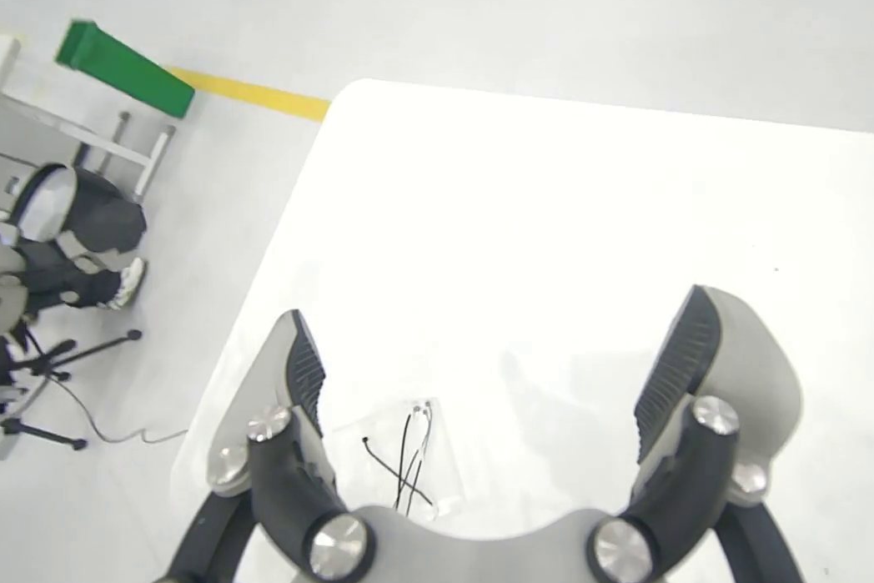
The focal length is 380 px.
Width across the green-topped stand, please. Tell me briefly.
About 0.21 m across.
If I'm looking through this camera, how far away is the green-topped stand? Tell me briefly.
Around 1.84 m.
